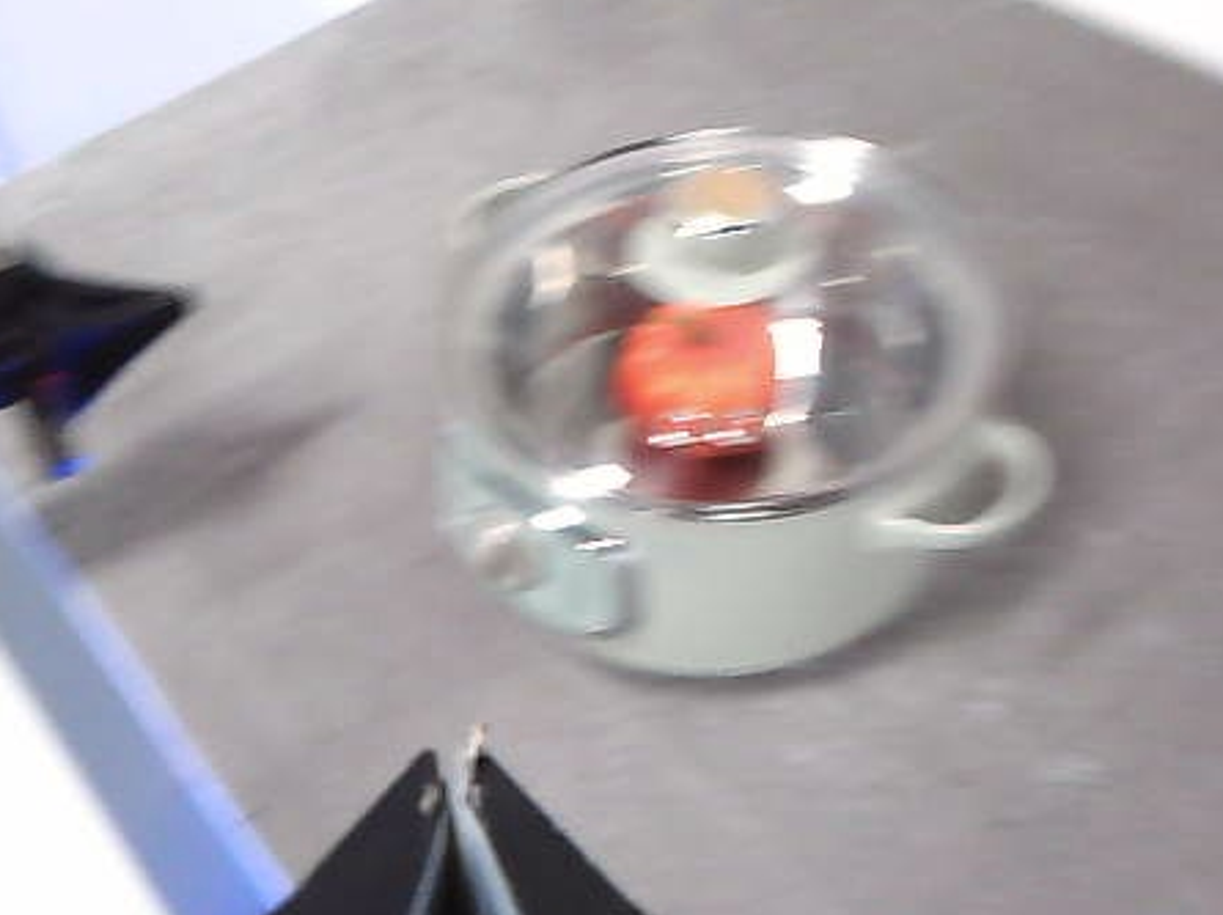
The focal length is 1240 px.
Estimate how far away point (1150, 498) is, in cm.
62.5
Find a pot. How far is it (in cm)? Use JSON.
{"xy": [732, 531], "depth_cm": 48.3}
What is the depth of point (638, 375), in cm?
58.1
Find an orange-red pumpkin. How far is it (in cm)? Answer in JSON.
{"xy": [693, 380], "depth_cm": 56.2}
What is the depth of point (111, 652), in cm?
63.9
